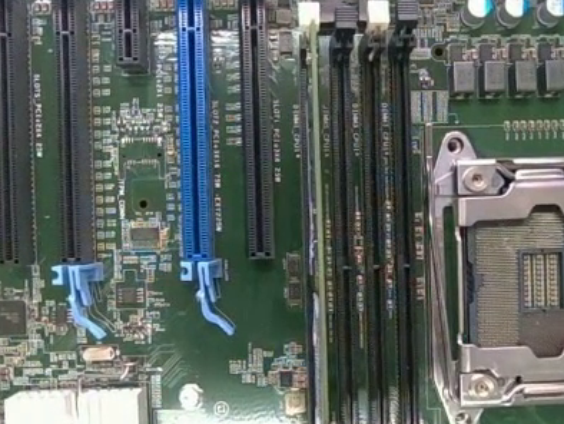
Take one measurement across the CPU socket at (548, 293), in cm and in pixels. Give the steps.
Physical span ≈ 8.3 cm
Endpoints: (543, 158), (553, 403)
Span in the image = √((553 - 543)² + (403 - 158)²) = 245 px
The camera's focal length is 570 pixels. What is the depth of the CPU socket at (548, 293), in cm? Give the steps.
Depth = focal length · physical span / span in the image = 570 · 8.3 / 245 = 19.3 cm
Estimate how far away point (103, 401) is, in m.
0.184
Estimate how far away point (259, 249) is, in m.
0.189
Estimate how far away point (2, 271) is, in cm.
19.2
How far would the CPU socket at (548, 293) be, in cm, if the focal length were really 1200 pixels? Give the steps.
Depth = focal length · physical span / span in the image = 1200 · 8.3 / 245 = 40.7 cm
